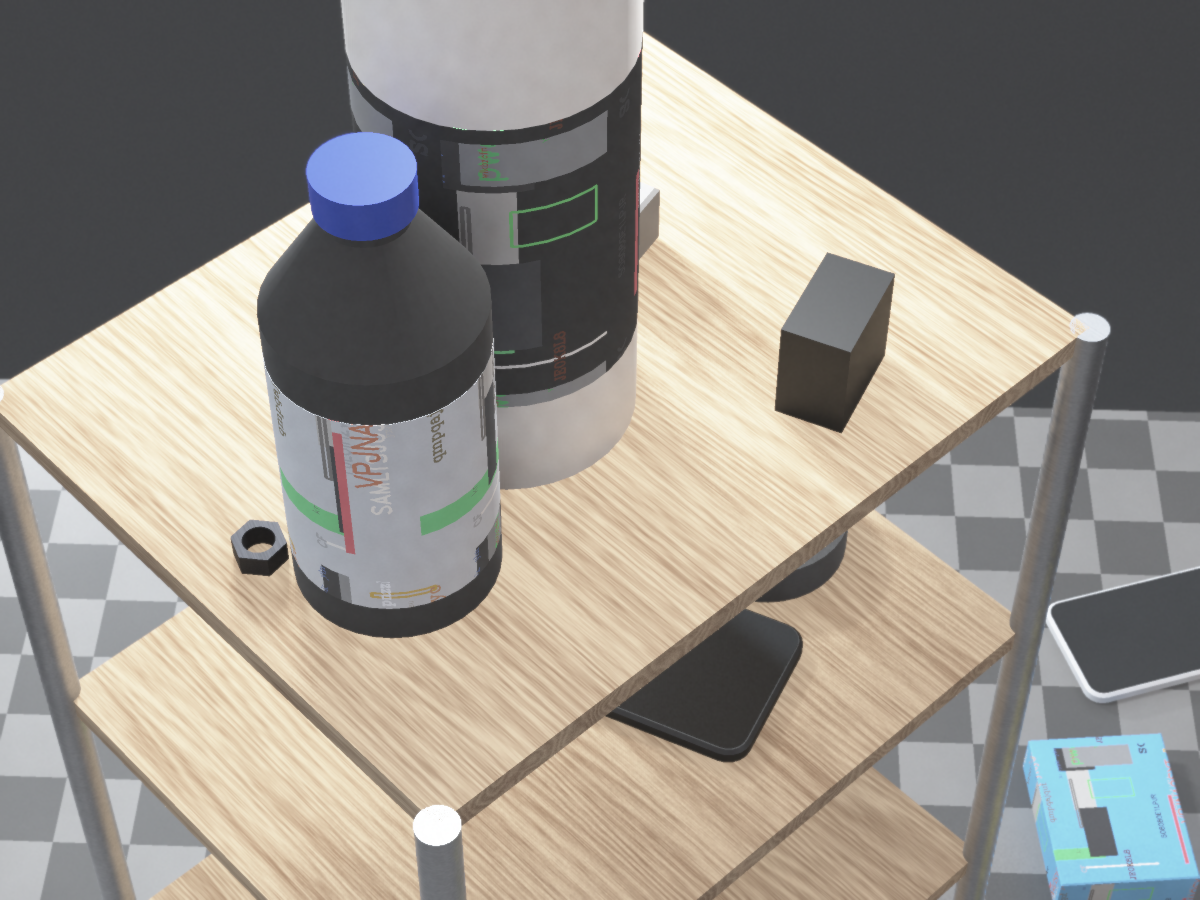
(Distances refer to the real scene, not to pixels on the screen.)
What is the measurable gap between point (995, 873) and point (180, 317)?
0.638 meters

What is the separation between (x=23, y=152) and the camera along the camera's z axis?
9.470 ft

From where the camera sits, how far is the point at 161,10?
3.067 m

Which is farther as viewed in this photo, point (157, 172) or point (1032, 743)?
point (157, 172)

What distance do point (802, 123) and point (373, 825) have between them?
6.878 feet

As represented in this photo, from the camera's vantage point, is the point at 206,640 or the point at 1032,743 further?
the point at 1032,743

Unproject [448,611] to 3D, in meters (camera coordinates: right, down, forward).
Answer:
(-0.047, 0.051, 0.766)

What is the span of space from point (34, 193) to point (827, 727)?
2068mm

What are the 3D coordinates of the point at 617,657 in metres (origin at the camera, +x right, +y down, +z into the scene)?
(0.005, 0.065, 0.763)

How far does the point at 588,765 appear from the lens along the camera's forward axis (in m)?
0.940

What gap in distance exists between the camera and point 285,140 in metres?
2.901

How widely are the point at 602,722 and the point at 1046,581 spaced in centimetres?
18.2

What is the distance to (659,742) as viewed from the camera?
0.947m

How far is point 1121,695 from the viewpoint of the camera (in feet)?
4.548

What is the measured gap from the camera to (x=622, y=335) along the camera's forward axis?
0.788 metres

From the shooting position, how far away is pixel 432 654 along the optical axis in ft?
2.506

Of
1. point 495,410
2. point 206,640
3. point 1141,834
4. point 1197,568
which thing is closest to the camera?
point 495,410
